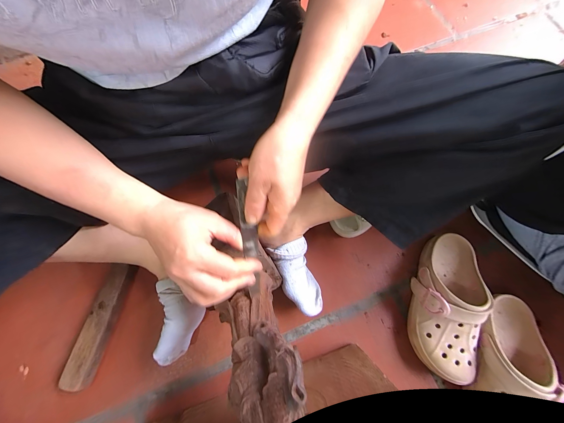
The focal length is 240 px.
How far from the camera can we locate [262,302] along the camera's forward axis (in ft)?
0.939

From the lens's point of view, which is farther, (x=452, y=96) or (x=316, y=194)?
(x=316, y=194)

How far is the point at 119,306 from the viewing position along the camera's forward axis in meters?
0.457

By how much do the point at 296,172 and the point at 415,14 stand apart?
2.680 feet

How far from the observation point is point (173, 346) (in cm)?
38.9

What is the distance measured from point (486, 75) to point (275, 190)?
249 mm

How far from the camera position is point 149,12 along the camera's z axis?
6.23 inches

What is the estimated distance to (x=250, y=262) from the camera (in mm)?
264

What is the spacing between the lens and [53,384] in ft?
1.439

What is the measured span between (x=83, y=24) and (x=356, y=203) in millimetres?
336

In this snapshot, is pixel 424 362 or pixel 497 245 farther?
pixel 497 245

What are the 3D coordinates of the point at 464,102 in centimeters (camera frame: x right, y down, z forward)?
(18.9, -11.3, 24.7)

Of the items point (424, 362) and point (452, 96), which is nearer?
point (452, 96)

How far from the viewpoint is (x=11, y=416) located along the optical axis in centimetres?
42.7

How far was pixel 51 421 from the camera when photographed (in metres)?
0.421

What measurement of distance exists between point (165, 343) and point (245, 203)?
0.293 m

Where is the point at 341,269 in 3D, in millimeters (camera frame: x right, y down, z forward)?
(122, 118, 487)

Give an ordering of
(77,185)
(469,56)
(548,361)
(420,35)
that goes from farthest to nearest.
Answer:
(420,35), (548,361), (469,56), (77,185)

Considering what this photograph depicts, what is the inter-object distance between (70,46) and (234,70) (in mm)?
124

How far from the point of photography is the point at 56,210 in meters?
0.322

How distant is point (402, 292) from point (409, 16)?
31.51 inches

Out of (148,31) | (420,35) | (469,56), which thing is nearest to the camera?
(148,31)

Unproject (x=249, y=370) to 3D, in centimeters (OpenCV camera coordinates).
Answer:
(-3.2, 15.7, 23.5)
